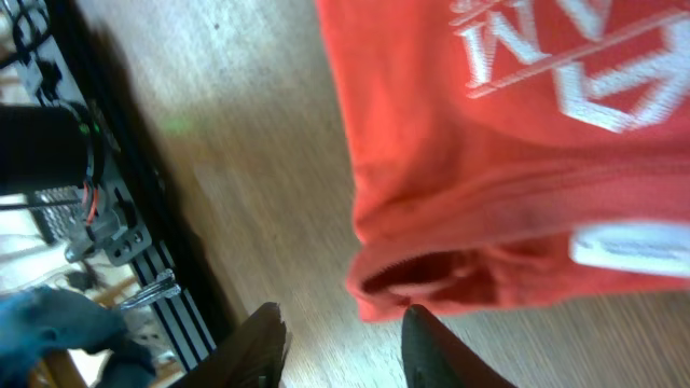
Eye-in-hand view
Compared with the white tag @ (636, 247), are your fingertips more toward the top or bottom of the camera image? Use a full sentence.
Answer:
The fingertips are closer to the bottom edge than the white tag @ (636, 247).
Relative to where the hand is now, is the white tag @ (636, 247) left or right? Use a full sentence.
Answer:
To line up with the white tag @ (636, 247), the gripper must shift right.
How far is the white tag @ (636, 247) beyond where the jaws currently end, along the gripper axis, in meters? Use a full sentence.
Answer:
In the pointing direction, the distance still to close between the jaws and the white tag @ (636, 247) is 0.027 meters.
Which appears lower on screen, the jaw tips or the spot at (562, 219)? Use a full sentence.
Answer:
In the picture, the jaw tips appear lower than the spot at (562, 219).
